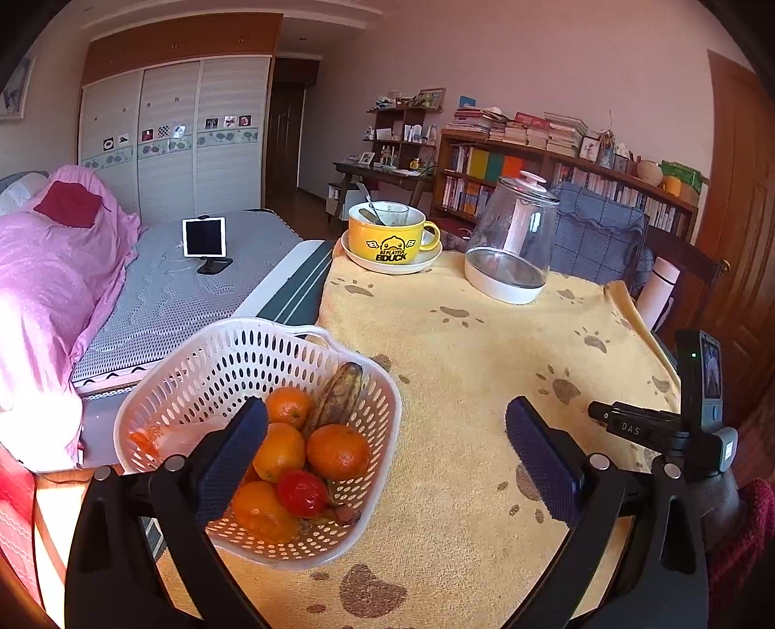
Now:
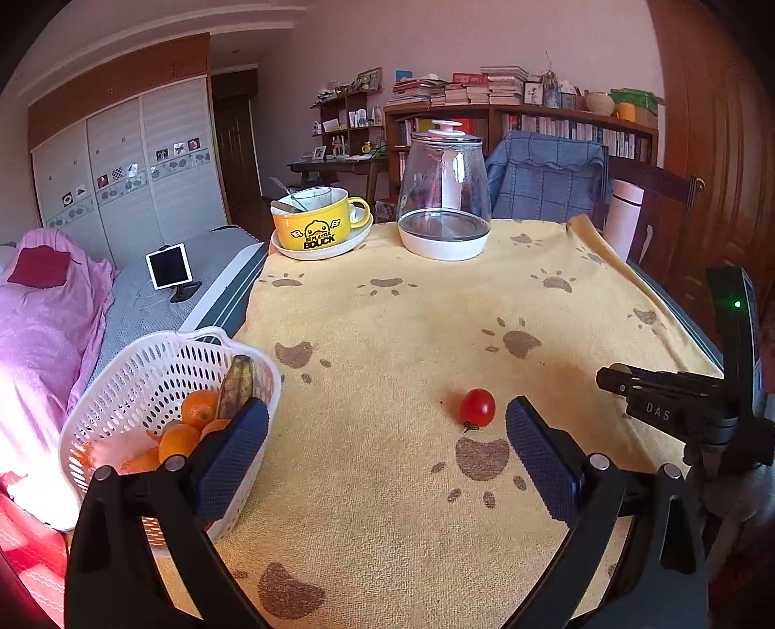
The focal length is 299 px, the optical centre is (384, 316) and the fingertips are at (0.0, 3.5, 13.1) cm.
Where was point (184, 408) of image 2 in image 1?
[270, 403]
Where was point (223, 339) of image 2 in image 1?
[330, 342]
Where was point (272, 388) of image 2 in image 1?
[392, 402]
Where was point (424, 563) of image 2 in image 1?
[491, 565]
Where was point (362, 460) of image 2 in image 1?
[441, 474]
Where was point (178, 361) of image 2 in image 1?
[265, 352]
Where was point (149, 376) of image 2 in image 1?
[225, 360]
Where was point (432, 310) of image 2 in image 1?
[496, 348]
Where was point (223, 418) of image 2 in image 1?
[324, 421]
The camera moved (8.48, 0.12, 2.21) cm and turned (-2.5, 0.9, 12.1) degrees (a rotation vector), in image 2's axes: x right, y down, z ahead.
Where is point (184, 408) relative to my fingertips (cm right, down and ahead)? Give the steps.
Match in image 1: (270, 403)
Lens distortion: too large to triangulate
Depth by eye ≈ 19.1 cm
Right of the camera ≈ -15.9 cm
Down from the camera ≈ 7.3 cm
Offset = (right, down, depth) - fingertips = (-15.9, 7.3, 19.1) - (0.0, 3.5, 13.1) = (-15.9, 3.8, 6.0) cm
Would the fingertips close on that exact spot? no
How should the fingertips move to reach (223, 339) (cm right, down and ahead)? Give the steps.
Match in image 1: (330, 342)
Lens distortion: too large to triangulate
Depth by eye ≈ 20.9 cm
Right of the camera ≈ -12.6 cm
Down from the camera ≈ 1.8 cm
Offset = (right, down, depth) - fingertips = (-12.6, 1.8, 20.9) - (0.0, 3.5, 13.1) = (-12.6, -1.7, 7.8) cm
Would the fingertips close on that exact spot? no
